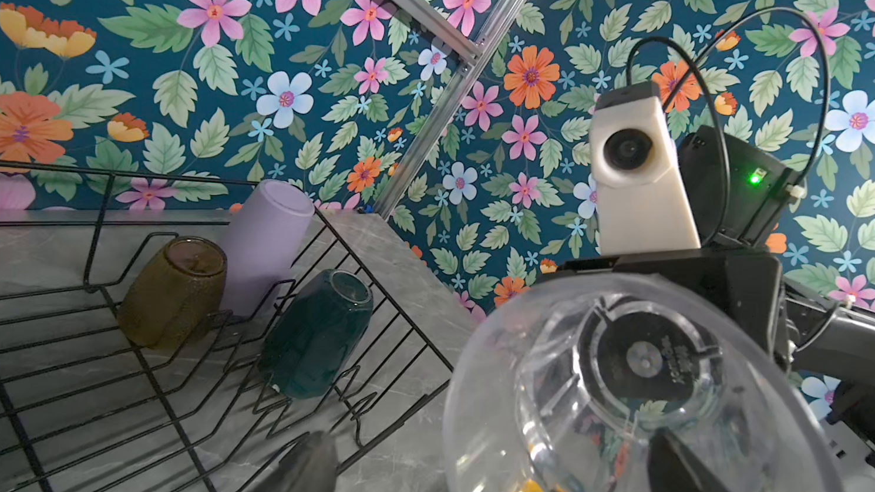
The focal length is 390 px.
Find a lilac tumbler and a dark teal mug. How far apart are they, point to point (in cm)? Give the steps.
Lilac tumbler: at (265, 237), depth ≈ 41.2 cm
Dark teal mug: at (319, 336), depth ≈ 38.9 cm
Difference in the image plane ≈ 11.2 cm
Depth difference = 41.2 - 38.9 = 2.3 cm
Straight-line distance = sqrt(difference in the image plane^2 + depth difference^2) = sqrt(11.2^2 + 2.3^2) = 11.4 cm
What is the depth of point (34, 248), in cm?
38.3
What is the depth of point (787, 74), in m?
0.66
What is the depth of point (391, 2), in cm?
61.8
